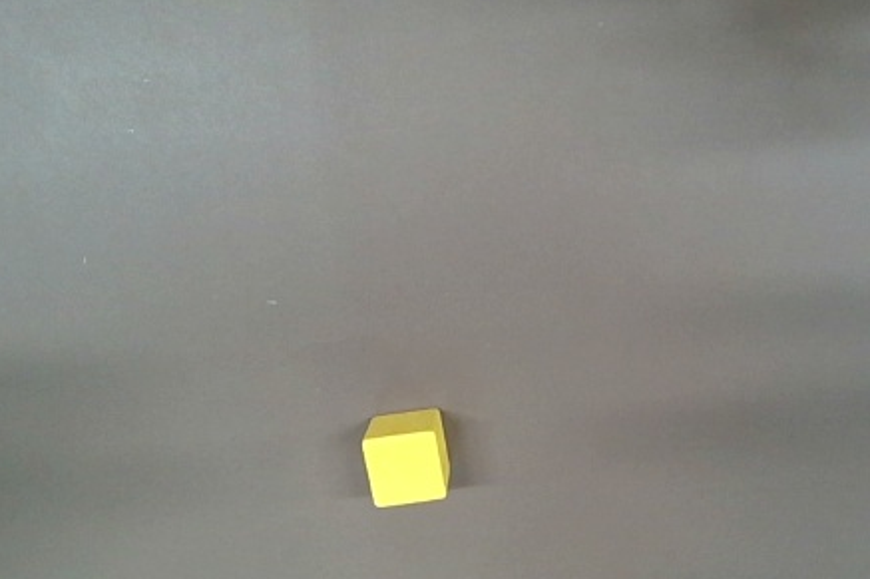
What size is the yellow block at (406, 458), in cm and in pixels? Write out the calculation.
Real span ≈ 6.2 cm
Edges: (400, 414), (412, 503)
Span in pixels = √((412 - 400)² + (503 - 414)²) = 90 px
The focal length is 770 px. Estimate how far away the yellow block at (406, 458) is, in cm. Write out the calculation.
Depth = focal length · real span / span in pixels = 770 · 6.2 / 90 = 53.0 cm
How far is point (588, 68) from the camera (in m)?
0.50
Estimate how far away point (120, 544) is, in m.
0.58
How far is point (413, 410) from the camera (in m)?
0.55
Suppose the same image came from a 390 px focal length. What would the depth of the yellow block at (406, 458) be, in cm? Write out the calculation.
Depth = focal length · real span / span in pixels = 390 · 6.2 / 90 = 26.9 cm
